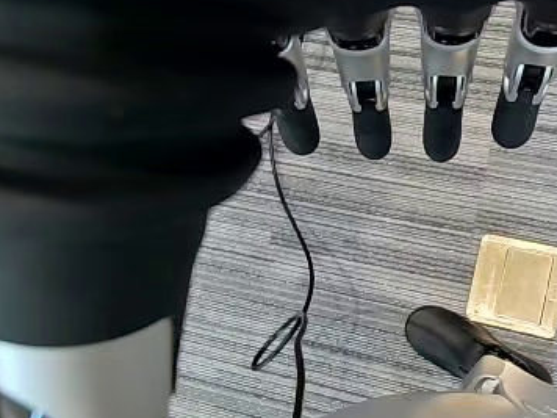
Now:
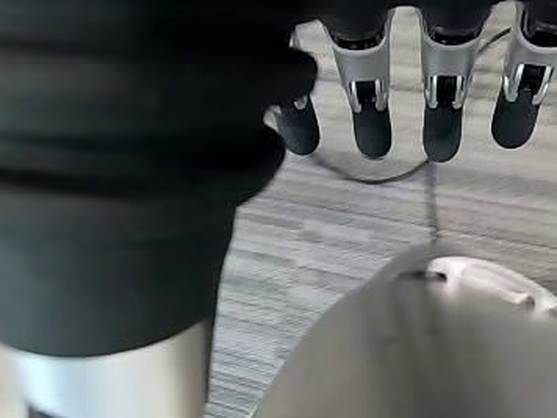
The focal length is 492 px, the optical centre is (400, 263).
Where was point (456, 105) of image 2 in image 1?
on the gripper
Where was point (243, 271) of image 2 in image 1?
hidden
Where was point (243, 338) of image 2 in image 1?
hidden
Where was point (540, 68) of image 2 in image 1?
on the gripper
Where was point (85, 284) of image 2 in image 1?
on the gripper
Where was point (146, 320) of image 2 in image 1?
on the gripper
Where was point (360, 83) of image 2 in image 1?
on the gripper
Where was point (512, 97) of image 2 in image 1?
on the gripper
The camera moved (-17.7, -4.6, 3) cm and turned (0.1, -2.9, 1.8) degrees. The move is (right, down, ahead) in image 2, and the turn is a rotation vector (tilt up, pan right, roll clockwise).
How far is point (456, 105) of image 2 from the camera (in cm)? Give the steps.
In image 1: it moves with the camera, so can't triangulate
Estimated depth ~ 16.4 cm
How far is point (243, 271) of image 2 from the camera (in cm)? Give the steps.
In image 1: hidden, so can't triangulate
Estimated depth ~ 64.5 cm
